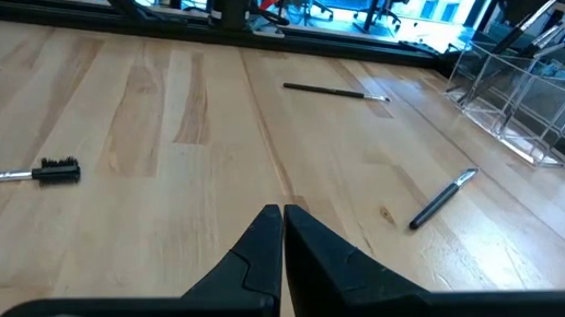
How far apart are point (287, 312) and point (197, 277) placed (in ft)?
0.17

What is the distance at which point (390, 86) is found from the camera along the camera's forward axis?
0.52 metres

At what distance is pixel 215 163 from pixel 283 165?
0.06 metres

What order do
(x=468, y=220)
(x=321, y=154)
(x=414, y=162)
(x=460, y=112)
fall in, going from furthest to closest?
(x=460, y=112)
(x=414, y=162)
(x=321, y=154)
(x=468, y=220)

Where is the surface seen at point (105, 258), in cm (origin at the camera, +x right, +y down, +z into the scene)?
(-9.8, 5.6, 18.9)

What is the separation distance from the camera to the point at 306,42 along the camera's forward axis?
56.6cm

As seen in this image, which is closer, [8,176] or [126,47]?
[8,176]

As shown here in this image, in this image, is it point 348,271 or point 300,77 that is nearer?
point 348,271

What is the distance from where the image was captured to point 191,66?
443mm

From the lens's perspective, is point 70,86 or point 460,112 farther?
point 460,112

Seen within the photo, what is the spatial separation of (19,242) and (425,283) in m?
0.24

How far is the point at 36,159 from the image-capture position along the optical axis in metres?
0.24

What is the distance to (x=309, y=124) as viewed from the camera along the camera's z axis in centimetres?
37.3

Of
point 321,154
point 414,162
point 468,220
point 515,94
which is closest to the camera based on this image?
point 468,220

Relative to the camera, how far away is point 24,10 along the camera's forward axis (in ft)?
1.49

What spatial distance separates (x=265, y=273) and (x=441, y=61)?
2.144ft

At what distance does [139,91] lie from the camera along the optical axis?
1.179ft

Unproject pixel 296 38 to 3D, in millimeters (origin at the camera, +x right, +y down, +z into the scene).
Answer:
(21, -189, 568)

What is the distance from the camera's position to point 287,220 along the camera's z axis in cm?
9.3

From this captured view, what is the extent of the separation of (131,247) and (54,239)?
4.4cm

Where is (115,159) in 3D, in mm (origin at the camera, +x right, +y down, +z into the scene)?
(-127, 0, 262)

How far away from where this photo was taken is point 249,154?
0.998 ft

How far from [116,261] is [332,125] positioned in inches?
10.20
